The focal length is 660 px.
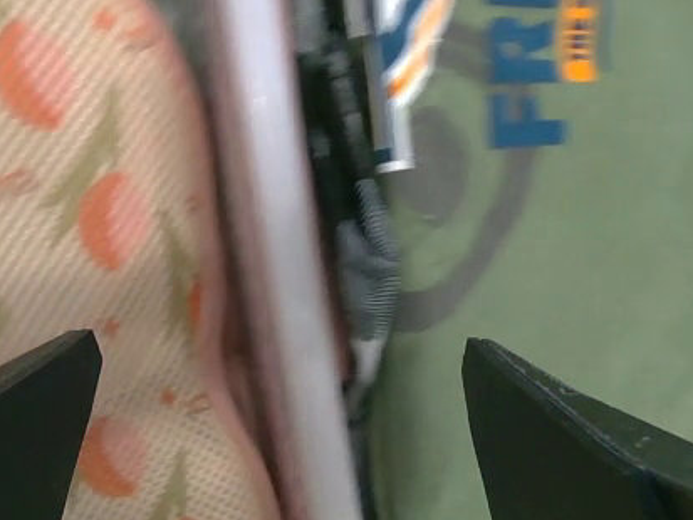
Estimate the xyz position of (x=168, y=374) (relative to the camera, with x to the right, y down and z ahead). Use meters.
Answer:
(-0.059, 0.038, 0.216)

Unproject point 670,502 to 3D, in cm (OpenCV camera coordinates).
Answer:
(3.3, 2.5, 6.8)

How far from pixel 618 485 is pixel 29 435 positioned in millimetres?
92

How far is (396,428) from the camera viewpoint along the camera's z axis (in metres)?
0.175

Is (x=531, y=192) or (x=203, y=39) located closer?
(x=531, y=192)

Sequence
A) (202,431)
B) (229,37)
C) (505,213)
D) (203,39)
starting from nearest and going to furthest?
(229,37) < (505,213) < (202,431) < (203,39)

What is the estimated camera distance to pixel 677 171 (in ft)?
0.777

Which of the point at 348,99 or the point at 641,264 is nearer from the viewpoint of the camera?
the point at 348,99

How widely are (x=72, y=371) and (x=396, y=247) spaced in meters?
0.084

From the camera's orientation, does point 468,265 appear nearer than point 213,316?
Yes

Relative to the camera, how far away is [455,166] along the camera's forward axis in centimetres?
18.5

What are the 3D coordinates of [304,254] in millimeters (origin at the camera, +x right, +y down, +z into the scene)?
(-10, -1, 153)

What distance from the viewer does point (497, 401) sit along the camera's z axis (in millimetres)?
126

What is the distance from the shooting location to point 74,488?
199 millimetres

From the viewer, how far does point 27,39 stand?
6.97 inches

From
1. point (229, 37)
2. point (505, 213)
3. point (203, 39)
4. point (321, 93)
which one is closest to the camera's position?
point (229, 37)

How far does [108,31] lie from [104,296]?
0.079 meters

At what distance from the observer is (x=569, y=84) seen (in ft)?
0.678

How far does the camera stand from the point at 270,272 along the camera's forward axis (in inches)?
6.02

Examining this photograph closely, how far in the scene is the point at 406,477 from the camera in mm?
176

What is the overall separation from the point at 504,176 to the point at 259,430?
0.127 m

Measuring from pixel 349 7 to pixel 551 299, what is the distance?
107 mm

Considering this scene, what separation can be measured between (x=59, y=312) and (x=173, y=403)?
0.050m
